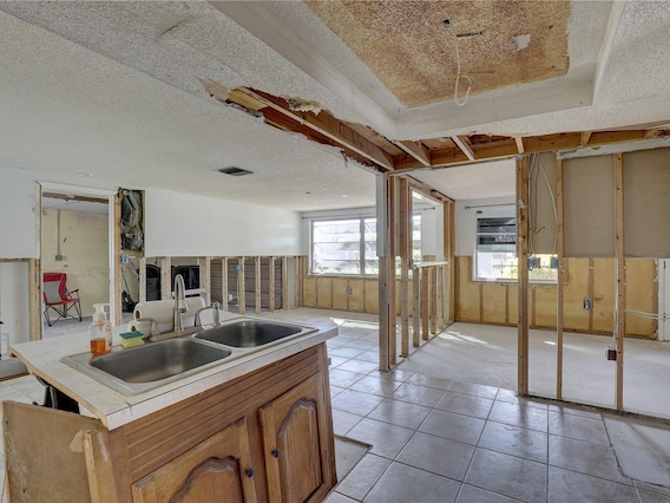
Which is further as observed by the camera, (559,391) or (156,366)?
(559,391)

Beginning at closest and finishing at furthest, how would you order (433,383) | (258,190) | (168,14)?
1. (168,14)
2. (433,383)
3. (258,190)

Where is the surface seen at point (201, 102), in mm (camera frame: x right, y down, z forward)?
(-893, -998, 2250)

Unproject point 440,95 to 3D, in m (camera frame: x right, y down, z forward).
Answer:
(0.70, -1.03, 2.18)

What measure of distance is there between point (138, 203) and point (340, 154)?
11.9 feet

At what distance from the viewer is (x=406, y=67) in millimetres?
1845

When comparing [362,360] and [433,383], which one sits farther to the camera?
[362,360]

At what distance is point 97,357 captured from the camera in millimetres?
1534

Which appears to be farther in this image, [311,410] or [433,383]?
[433,383]

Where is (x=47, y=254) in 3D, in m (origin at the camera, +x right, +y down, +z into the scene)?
(-5.68, 0.06, 6.74)

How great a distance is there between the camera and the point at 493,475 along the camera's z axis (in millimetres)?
2005

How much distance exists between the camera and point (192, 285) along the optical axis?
7284 millimetres

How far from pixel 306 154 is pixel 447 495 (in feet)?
9.81

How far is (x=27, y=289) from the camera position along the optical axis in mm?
4116

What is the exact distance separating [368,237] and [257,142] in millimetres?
4618

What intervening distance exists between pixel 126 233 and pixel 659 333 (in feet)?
26.2

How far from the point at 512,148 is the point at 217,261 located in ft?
21.3

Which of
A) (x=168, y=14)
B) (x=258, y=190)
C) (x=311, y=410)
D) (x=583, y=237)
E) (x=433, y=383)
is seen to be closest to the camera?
(x=168, y=14)

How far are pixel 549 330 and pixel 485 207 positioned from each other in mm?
2304

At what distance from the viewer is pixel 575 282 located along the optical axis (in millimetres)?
5251

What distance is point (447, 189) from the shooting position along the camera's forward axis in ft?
16.7

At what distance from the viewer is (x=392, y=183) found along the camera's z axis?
393 centimetres

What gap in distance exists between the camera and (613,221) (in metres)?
2.75
